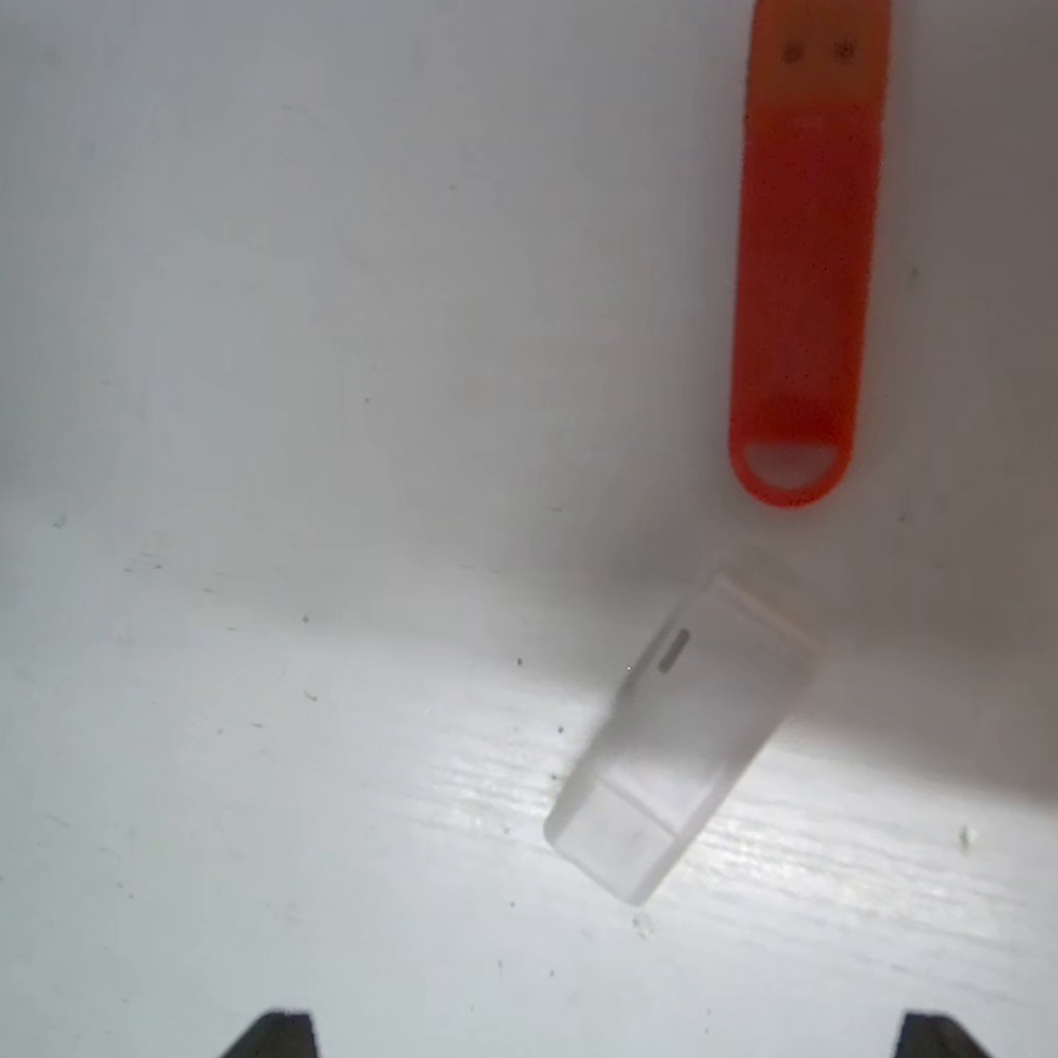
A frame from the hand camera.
Is the orange-red flash drive at x=802, y=221 nearer to the camera than the white flash drive at x=677, y=742, or the other way round?
Answer: the orange-red flash drive
What's the actual width across the white flash drive at x=677, y=742, in centimeters?
Answer: about 2 cm
real length of the white flash drive at x=677, y=742, in centimeters?
Answer: about 6 cm
